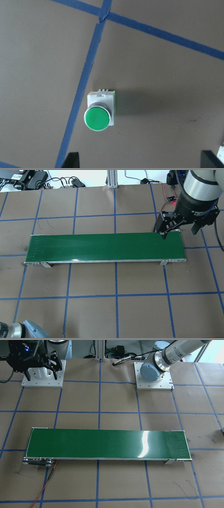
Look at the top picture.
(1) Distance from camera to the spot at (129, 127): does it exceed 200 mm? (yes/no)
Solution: Yes.
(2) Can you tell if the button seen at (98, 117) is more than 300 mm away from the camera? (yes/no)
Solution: No.
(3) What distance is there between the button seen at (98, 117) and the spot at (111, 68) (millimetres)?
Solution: 73 mm.
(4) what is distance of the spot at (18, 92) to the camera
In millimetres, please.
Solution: 265 mm.
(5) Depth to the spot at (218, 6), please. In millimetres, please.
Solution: 227 mm.
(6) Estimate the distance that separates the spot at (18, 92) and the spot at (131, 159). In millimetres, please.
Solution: 174 mm.
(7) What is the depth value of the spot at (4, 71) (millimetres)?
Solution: 261 mm.
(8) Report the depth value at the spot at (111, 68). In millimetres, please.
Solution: 250 mm.
